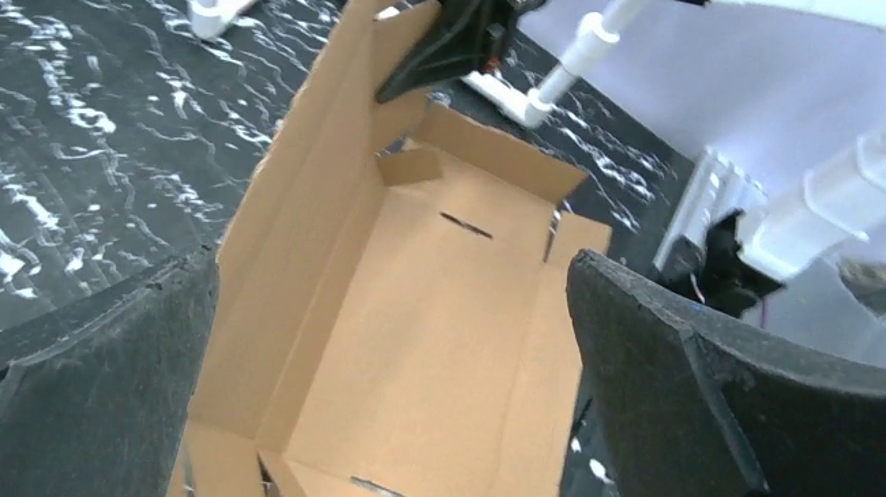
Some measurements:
[request] How far should the end effector advance along its axis to be level with the box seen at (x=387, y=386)?
Options: 121 mm | 455 mm | 234 mm
[reply] 121 mm
[request] Which side of the fingers is the box on, and how far over?
[reply] 8 mm to the left
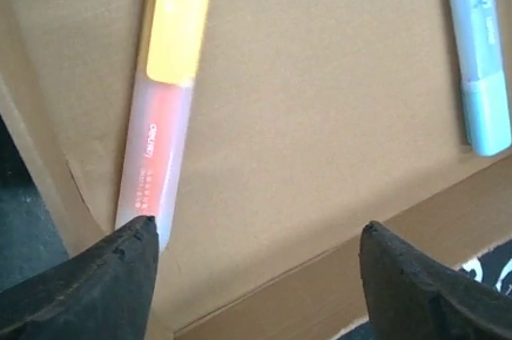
[request] How far should the end effector advance along its axis to be level with the box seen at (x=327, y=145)?
Options: 175 mm | 50 mm | 93 mm | 328 mm
[reply] 93 mm
[request] Which side of the fingers is the box on, and how far over?
Options: 34 mm to the right | 34 mm to the left
[reply] 34 mm to the right
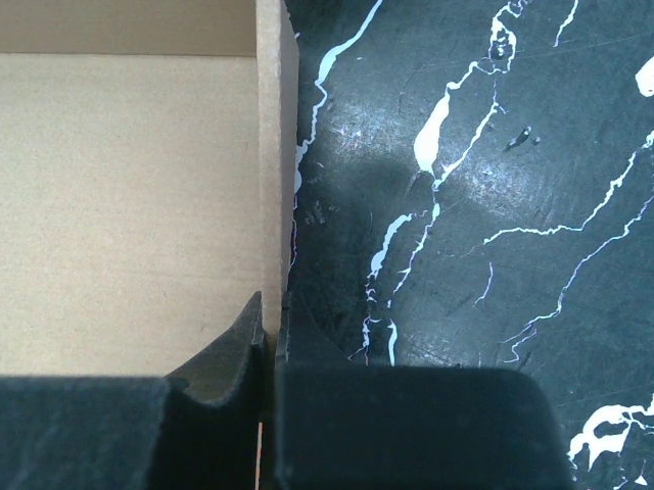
[request] How far should the end effector advance along its axis to be level with the box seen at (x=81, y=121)?
Options: 99 mm | 62 mm
[reply] 62 mm
[request] Which side of the fingers is the box on, and how far over?
Options: 74 mm to the right | 74 mm to the left
[reply] 74 mm to the left
